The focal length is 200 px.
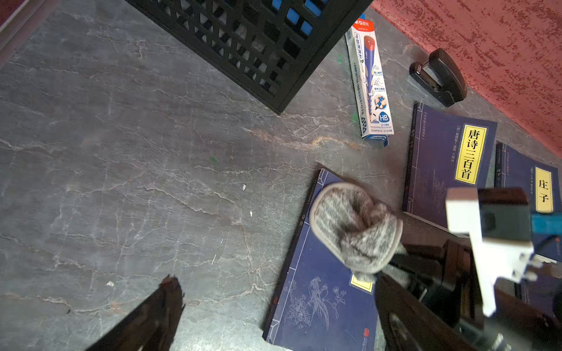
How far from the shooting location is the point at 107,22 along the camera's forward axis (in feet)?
0.680

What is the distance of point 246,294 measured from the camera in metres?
0.210

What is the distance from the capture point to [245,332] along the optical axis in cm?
20.3

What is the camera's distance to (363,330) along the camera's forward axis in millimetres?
239

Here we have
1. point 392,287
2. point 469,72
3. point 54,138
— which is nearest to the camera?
point 392,287

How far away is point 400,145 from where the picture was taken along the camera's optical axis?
32.1cm

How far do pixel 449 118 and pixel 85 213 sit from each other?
1.681 ft

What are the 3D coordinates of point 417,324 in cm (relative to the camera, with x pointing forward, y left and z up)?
(6.8, -4.8, -4.9)

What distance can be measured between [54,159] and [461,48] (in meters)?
0.636

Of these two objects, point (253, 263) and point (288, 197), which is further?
point (288, 197)

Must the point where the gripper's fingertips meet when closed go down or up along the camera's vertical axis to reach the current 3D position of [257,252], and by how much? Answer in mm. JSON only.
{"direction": "down", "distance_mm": 31}

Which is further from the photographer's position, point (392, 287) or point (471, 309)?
point (471, 309)

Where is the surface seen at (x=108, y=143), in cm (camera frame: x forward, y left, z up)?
(19.0, 16.4, 2.8)

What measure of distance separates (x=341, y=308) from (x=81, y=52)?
1.235 ft

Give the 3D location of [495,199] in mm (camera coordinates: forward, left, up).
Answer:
(149, -164, -18)

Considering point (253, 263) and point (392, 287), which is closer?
point (392, 287)

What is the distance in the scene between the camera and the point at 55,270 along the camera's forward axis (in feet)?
0.538

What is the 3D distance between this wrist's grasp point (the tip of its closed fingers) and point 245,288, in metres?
0.136

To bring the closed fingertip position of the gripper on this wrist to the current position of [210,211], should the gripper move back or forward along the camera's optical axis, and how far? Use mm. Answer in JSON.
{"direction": "forward", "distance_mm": 116}

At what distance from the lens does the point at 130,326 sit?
0.066 metres

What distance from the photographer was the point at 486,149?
0.322 m

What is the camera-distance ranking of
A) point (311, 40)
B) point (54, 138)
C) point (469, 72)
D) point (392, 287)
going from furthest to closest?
point (469, 72) > point (54, 138) > point (311, 40) > point (392, 287)

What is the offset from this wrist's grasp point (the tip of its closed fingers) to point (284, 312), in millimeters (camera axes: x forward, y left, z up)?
(116, -6, -88)

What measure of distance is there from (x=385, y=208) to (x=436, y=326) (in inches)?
6.98

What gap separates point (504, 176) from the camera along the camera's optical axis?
15.18 inches

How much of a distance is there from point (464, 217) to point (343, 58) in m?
0.257

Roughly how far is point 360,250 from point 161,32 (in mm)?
316
